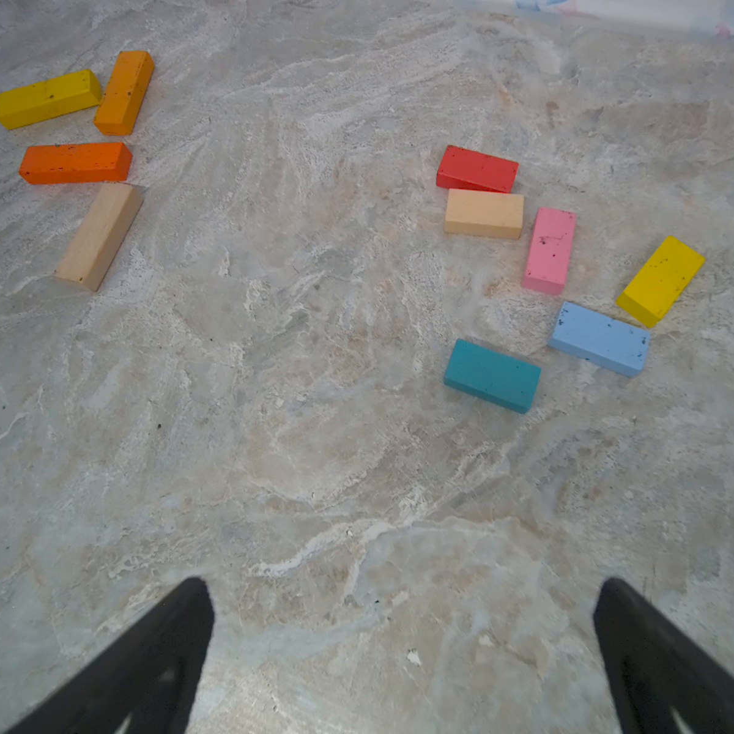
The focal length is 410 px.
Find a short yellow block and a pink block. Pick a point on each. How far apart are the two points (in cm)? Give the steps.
Short yellow block: at (663, 279), depth: about 29.4 cm
Pink block: at (549, 255), depth: about 30.6 cm
Difference across the image: about 8.0 cm
Depth difference = 30.6 - 29.4 = 1.2 cm
Distance = sqrt(difference across the image^2 + depth difference^2) = sqrt(8.0^2 + 1.2^2) = 8.1 cm
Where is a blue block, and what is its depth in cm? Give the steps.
Position in the image: (484, 373)
Opposite edges: (449, 361), (535, 391)
Span in the image = sqrt((535 - 449)^2 + (391 - 361)^2) = 91 px
True span: about 6.0 cm
Depth = focal length * true span / span in the image = 410 * 6.0 / 91 = 27.0 cm
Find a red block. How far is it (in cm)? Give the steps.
Position in the image: (467, 169)
Opposite edges: (440, 164), (513, 183)
Span in the image = sqrt((513 - 440)^2 + (183 - 164)^2) = 75 px
True span: about 6.1 cm
Depth = focal length * true span / span in the image = 410 * 6.1 / 75 = 33.3 cm
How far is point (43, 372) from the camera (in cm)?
30.9
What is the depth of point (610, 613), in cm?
8.9
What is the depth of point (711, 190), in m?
0.335
